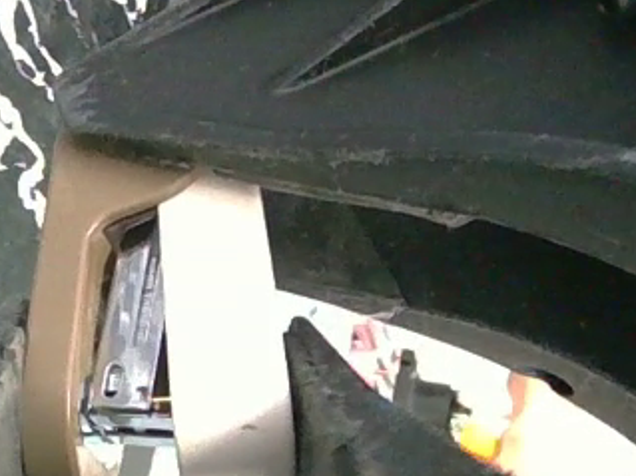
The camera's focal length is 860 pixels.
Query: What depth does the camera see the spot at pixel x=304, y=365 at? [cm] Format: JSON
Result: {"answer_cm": 11.5}
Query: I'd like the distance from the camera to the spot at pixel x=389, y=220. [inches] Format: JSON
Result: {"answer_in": 5.6}
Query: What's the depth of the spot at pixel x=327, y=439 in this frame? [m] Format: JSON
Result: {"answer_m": 0.097}
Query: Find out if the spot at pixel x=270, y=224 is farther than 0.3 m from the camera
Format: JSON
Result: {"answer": false}
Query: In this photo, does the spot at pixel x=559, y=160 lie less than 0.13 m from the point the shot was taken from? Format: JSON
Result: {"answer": true}
